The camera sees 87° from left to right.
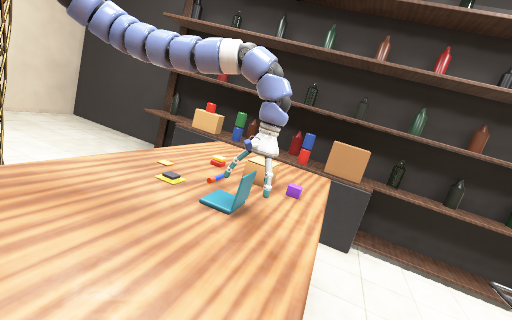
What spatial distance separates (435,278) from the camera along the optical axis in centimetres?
251.7

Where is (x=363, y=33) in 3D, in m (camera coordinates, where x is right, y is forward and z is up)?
(1.081, 2.711, 1.273)

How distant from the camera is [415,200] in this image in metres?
2.41

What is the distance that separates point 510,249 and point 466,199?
1.947 ft

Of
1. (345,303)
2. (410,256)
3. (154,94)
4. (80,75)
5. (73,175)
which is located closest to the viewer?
(73,175)

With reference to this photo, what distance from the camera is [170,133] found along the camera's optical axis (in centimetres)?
352.4

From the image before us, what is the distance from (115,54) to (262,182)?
167.83 inches

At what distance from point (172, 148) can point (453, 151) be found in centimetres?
249.5

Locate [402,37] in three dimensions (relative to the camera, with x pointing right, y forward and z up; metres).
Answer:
(1.420, 2.612, 1.188)

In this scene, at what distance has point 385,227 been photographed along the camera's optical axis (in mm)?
2855

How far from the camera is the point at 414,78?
251.1 cm

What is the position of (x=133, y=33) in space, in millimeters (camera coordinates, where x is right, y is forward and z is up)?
(-361, 795, 373)

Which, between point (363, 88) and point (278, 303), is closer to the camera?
point (278, 303)

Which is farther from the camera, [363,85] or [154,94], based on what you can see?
[154,94]

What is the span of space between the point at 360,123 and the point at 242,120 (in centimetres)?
112.2

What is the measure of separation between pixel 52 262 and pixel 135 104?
4298 millimetres

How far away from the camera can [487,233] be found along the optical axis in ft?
8.47

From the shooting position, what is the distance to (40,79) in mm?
4057

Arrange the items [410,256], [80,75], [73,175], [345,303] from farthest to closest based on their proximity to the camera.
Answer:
[80,75] > [410,256] > [345,303] > [73,175]

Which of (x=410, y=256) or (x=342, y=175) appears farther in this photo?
(x=410, y=256)

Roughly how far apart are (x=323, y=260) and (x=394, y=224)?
1.07 m

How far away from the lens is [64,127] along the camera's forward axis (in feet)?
12.51

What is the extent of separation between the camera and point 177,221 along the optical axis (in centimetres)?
68.9
